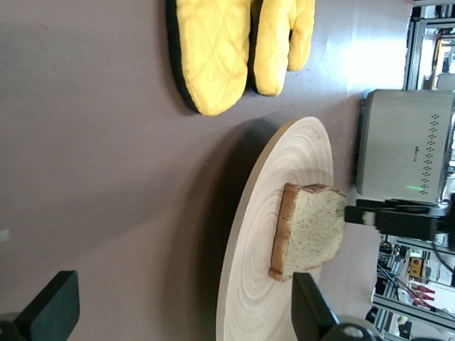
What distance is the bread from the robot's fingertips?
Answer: 32 cm
